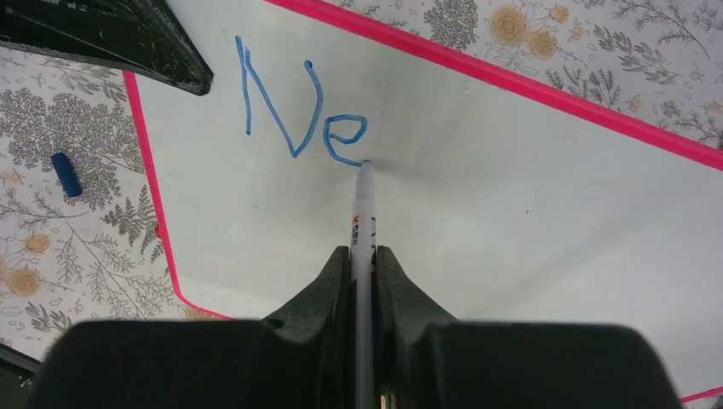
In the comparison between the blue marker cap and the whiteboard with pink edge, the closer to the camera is the whiteboard with pink edge.
